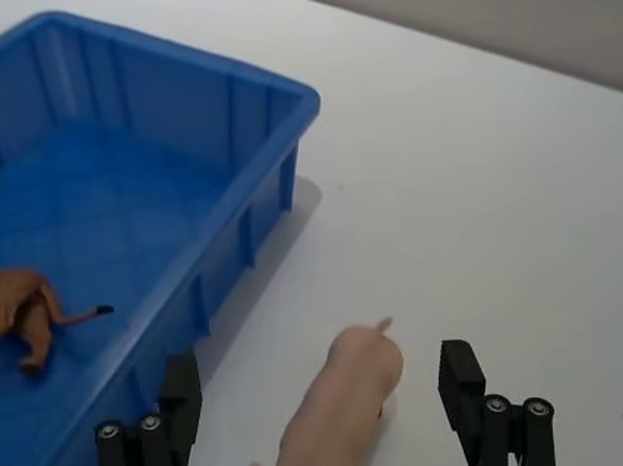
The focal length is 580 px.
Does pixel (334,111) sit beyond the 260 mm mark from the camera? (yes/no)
yes
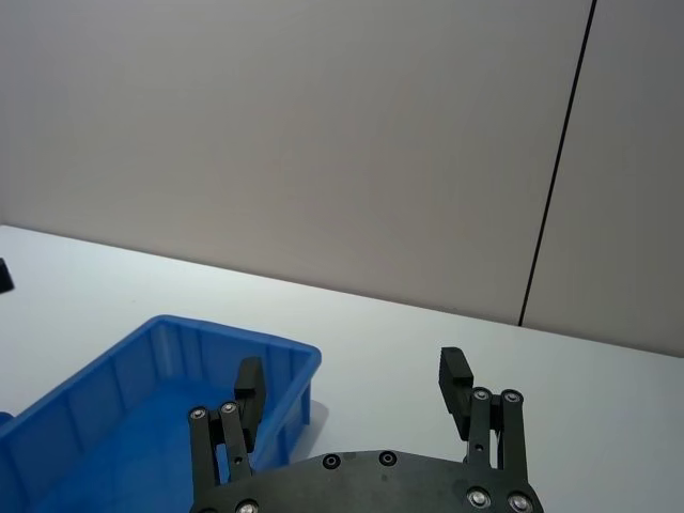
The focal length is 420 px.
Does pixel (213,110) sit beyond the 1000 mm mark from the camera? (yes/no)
no
